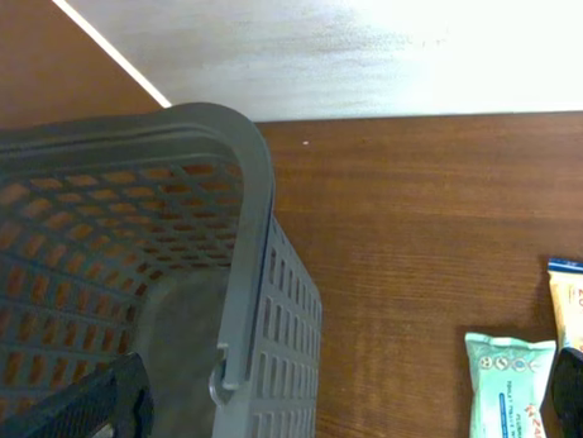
**Given the gripper's current pointing direction, how far ahead of the fingertips is the green packet at pixel column 510, row 361? A rough figure will do.**
9 inches

**In the approach direction, what's the distance between the fingertips and the grey basket at pixel column 122, row 253? A rough figure will do.**
13 inches

**am i left of the green packet at pixel column 510, row 361**
Yes

**lateral delta fingertips to the grey basket at pixel column 122, row 253
A rough figure will do.**
Left by 10 inches

